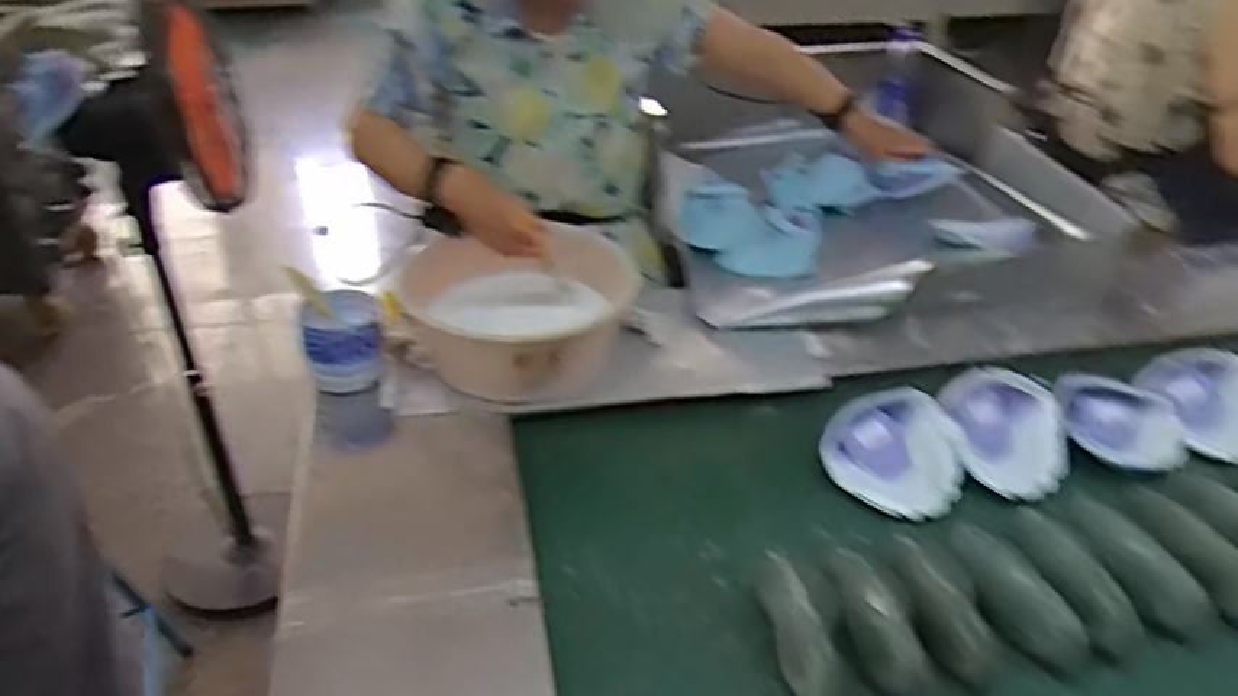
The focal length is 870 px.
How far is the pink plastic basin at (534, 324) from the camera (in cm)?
113.9
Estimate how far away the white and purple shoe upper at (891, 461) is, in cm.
104.9
